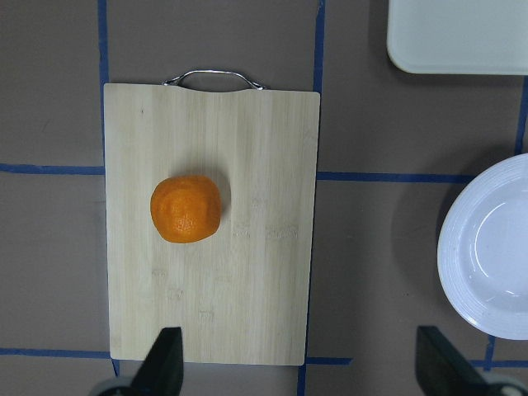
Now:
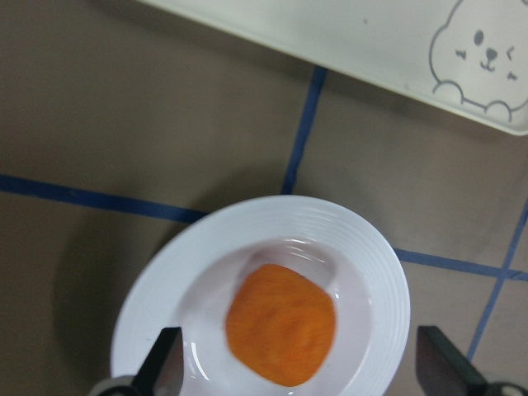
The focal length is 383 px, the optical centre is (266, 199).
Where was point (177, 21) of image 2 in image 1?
[440, 74]
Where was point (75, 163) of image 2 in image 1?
[397, 160]
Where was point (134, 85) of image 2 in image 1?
[422, 113]
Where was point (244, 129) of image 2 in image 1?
[485, 122]
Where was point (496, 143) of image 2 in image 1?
out of view
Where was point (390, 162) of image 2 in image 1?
out of view
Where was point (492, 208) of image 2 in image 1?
out of view
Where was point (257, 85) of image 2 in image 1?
[489, 95]
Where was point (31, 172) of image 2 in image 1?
[378, 168]
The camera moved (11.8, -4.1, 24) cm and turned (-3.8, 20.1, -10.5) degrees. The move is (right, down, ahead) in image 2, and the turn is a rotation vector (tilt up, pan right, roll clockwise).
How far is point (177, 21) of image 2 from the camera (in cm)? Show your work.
Match in image 1: (440, 74)
Lens distortion: small
With the camera's turn undone = (440, 74) rotated by (3.8, -20.1, 10.5) degrees = (317, 79)
Disparity in x = 317 - 177 = 140 px
Pixels from centre = 317 - 266 = 51 px
Depth = (focal length × move right - pixels from centre × move ahead) / disparity = (383 × 11.8 - 51 × 24) / 140 = (4519.4 - 1224) / 140 = 3295.4 / 140 = 23.5 cm
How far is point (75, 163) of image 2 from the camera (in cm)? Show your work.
Match in image 1: (397, 160)
Lens distortion: small
With the camera's turn undone = (397, 160) rotated by (3.8, -20.1, 10.5) degrees = (266, 148)
Disparity in x = 266 - 75 = 191 px
Pixels from centre = 266 - 266 = 0 px
Depth = (focal length × move right - pixels from centre × move ahead) / disparity = (383 × 11.8 - 0 × 24) / 191 = (4519.4 - 0) / 191 = 4519.4 / 191 = 23.7 cm
